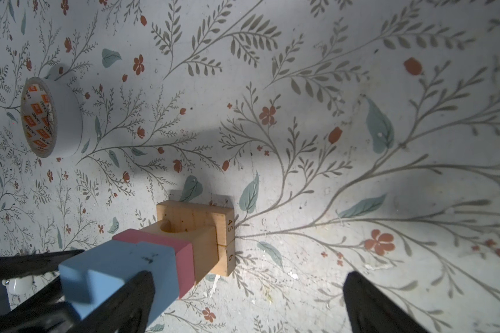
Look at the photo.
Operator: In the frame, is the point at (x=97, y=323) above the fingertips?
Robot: No.
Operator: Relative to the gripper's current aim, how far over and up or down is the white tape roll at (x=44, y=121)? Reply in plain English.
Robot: Move 11.1 in to the left and 0.9 in up to align with the white tape roll at (x=44, y=121).
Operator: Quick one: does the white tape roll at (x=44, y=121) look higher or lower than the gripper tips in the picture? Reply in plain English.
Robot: In the picture, the white tape roll at (x=44, y=121) appears higher than the gripper tips.
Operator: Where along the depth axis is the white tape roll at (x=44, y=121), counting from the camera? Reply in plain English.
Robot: 10.7 in or so.
